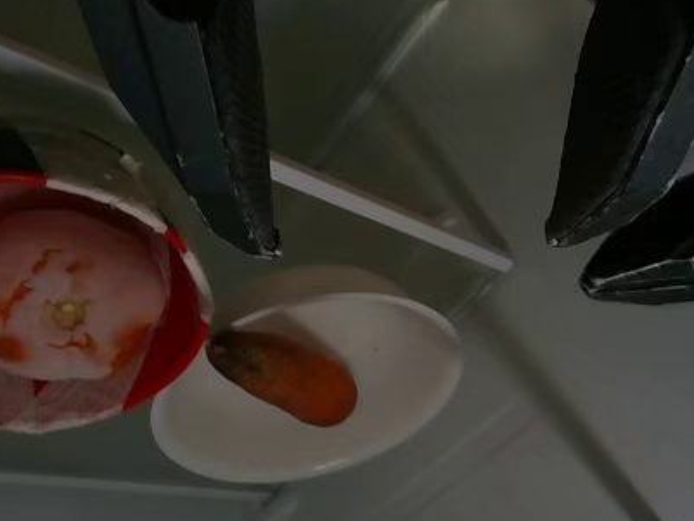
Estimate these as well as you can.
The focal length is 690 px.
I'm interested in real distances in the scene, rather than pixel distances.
The segment joining the spot at pixel [73, 411] and the spot at pixel [390, 64] has a length of 36.2 centimetres.
The spot at pixel [409, 409] sits 38.0 centimetres from the camera.
Looking through the camera, the spot at pixel [56, 333] is about 24.1 centimetres away.
